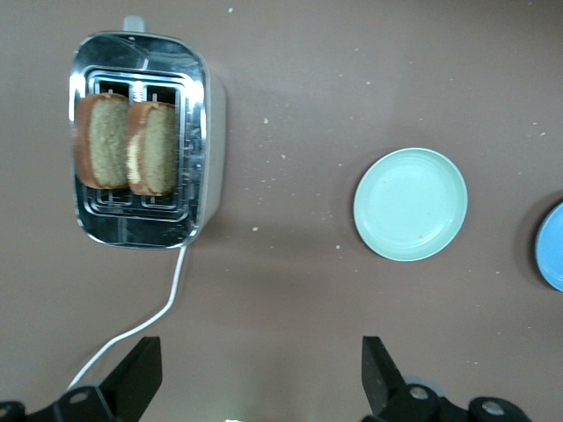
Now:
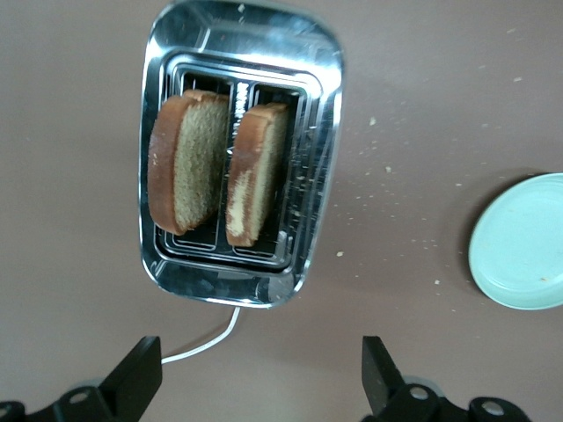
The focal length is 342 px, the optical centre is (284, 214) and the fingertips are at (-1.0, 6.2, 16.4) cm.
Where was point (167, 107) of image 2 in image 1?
[83, 100]
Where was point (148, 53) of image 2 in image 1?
[73, 70]
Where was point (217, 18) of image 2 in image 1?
[117, 44]
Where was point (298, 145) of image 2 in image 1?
[180, 125]
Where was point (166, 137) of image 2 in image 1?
[82, 117]
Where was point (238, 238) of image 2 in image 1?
[138, 185]
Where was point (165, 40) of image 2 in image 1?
[84, 61]
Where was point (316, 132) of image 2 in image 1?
[191, 115]
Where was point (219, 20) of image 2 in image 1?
[118, 46]
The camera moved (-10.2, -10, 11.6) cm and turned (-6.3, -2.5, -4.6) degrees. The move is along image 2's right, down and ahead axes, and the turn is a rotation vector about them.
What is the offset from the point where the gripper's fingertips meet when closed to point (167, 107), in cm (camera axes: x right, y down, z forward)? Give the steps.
Match in image 1: (83, 100)
Lens distortion: small
Corrected for the turn = (83, 100) rotated by (6.3, 2.5, 4.6) degrees = (105, 44)
Disparity in y = 44 - 107 = -63 px
Pixels from centre = 44 - 214 = -170 px
Depth = (focal length * move down - pixels from centre * move ahead) / disparity = (342 * (-10) - (-170) * 11.6) / (-63) = (-3420 - (-1972)) / (-63) = -1448 / (-63) = 23.0 cm
Right of the camera = (x - centre x) * depth / focal length = (167 - 284) * 23.0 / 342 = -7.9 cm
Down from the camera = (y - centre y) * depth / focal length = (107 - 214) * 23.0 / 342 = -7.2 cm
Offset = (right, down, depth) - fingertips = (-7.9, -7.2, 23.0) - (-1.0, 6.2, 16.4) = (-6.9, -13.4, 6.6) cm
Between the fingers? no
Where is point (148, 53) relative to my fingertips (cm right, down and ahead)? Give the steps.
Match in image 1: (73, 70)
Lens distortion: small
Corrected for the turn = (73, 70) rotated by (6.3, 2.5, 4.6) degrees = (96, 11)
Disparity in x = 96 - 148 = -52 px
Pixels from centre = 96 - 284 = -188 px
Depth = (focal length * move right - pixels from centre * move ahead) / disparity = (342 * (-10.2) - (-188) * 11.6) / (-52) = (-3488.4 - (-2180.8)) / (-52) = -1307.6 / (-52) = 25.1 cm
Right of the camera ≈ -10.1 cm
Down from the camera ≈ -12.1 cm
Offset = (right, down, depth) - fingertips = (-10.1, -12.1, 25.1) - (-1.0, 6.2, 16.4) = (-9.1, -18.3, 8.7) cm
Between the fingers? no
